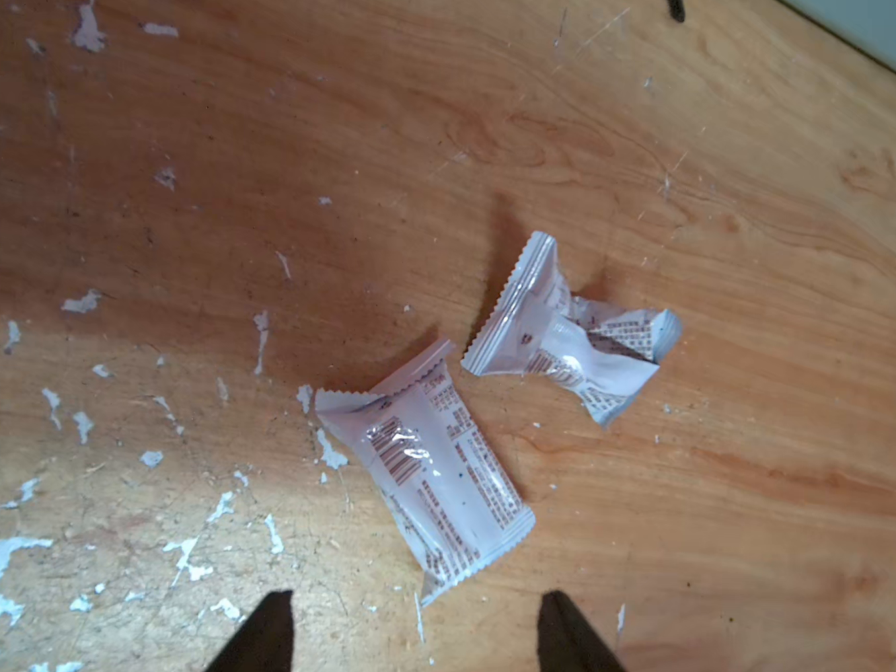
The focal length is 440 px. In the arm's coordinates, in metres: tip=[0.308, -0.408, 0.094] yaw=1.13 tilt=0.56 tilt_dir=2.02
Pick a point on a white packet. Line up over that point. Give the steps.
White packet: pixel (462, 514)
Going straight down, the gripper lands at: (334, 498)
Error right in the picture: about 0.042 m
Error up in the picture: about -0.005 m
Picture right, in the arm's axes = (cos(yaw), sin(yaw)) = (cos(1.13), sin(1.13)) = (0.427, 0.904)
Picture up, in the arm's axes = (-sin(yaw), cos(yaw)) = (-0.904, 0.427)
Move = error right * picture right + error up * picture up = 0.042 * (0.427, 0.904) + (-0.005) * (-0.904, 0.427) = (0.022, 0.036) m
Target = tip + move = (0.308, -0.408) + (0.022, 0.036) = (0.330, -0.372) m
Length of the move = sqrt(0.022^2 + 0.036^2) = 0.042 m
Already lined up (within 0.02 m)? 0.042 >= 0.02, so no
